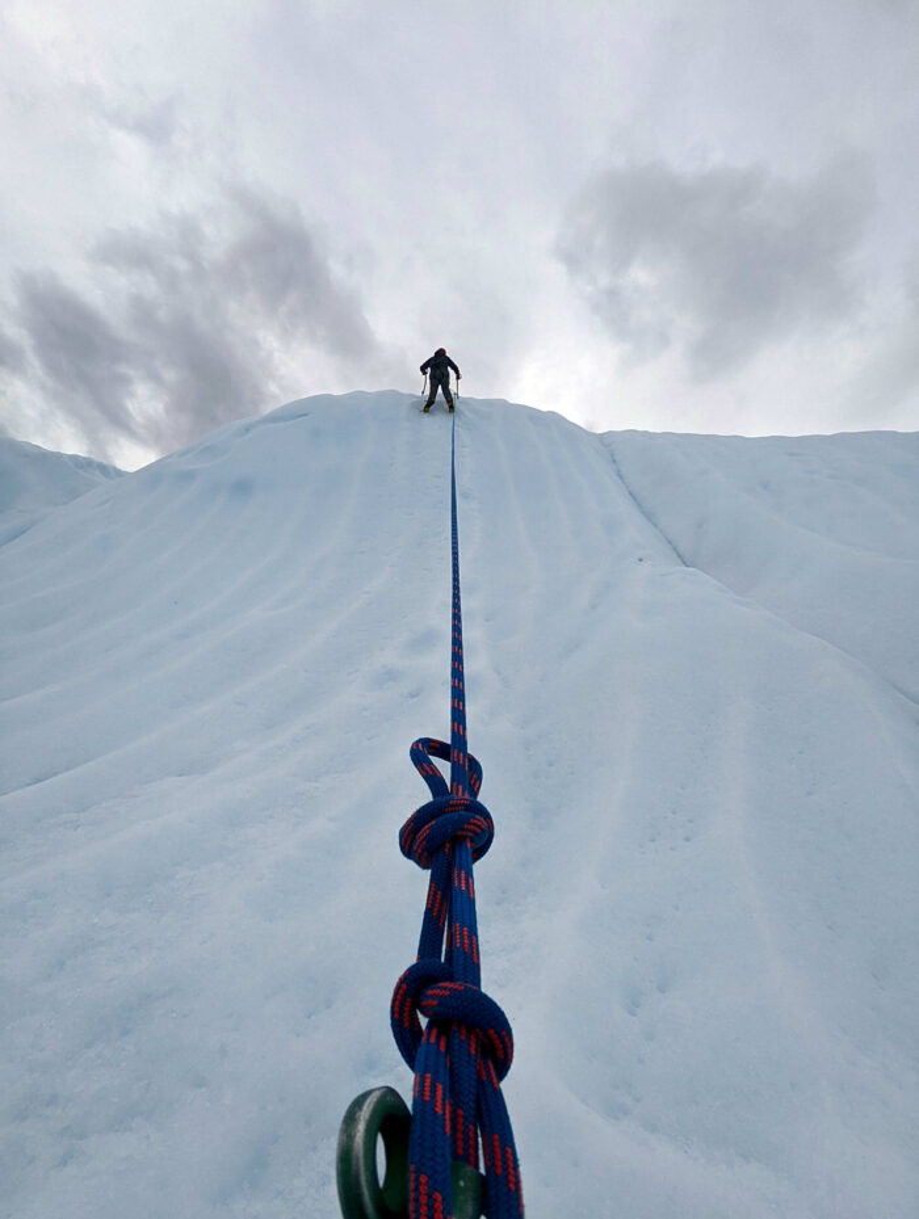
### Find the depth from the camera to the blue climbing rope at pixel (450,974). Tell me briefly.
It's about 5.01 m away.

